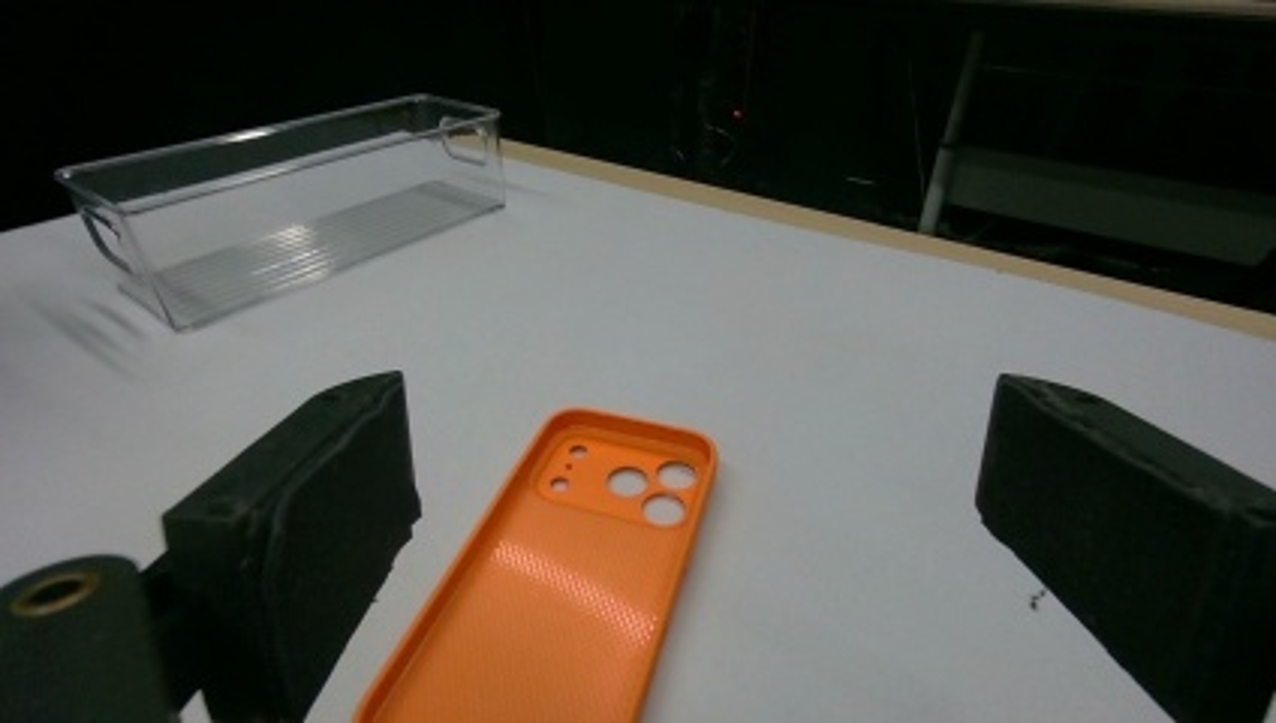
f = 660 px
longest side of the tray at (227,218) - 10.0 inches
more remote of the tray at (227,218) and the orange phone case - The tray
Euclidean distance the tray at (227,218) to the orange phone case at (528,646) - 12.1 inches
